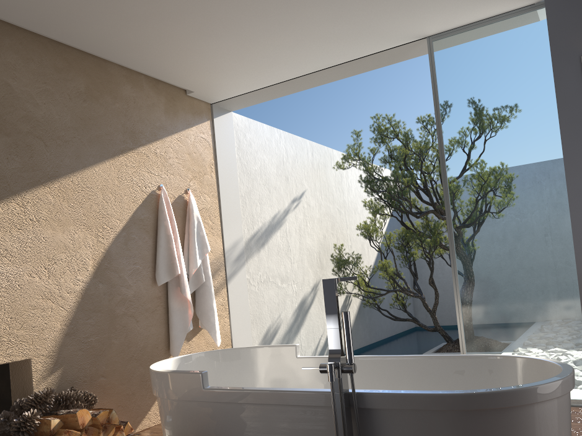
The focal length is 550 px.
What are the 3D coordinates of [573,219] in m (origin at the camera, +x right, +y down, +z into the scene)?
(2.01, 0.01, 3.91)

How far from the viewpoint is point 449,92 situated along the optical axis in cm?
453

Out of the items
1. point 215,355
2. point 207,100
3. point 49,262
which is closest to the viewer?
point 215,355

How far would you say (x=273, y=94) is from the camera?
18.6ft

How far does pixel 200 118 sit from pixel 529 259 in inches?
131

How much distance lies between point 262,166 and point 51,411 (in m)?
3.72

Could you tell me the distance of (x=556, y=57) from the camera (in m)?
4.04

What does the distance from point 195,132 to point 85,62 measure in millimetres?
1327

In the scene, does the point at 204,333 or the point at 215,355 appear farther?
the point at 204,333

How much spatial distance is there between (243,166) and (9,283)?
3.05 m

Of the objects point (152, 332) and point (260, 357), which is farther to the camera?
point (152, 332)

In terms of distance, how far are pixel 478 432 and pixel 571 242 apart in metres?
2.59

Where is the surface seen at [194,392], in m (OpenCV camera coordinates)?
(-0.45, 0.81, 2.49)

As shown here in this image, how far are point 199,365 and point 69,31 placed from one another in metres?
2.53

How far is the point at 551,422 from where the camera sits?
1966 mm

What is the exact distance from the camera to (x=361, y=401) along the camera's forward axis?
2077 millimetres

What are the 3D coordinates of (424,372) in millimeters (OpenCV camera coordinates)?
(694, 805, 2812)

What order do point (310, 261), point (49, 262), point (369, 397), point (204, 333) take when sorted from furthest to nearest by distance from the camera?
1. point (310, 261)
2. point (204, 333)
3. point (49, 262)
4. point (369, 397)

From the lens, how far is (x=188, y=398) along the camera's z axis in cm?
251

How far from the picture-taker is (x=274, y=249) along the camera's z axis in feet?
21.1

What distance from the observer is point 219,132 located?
5.82 meters

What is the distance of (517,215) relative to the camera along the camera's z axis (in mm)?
4211

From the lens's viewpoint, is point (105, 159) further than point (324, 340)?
No
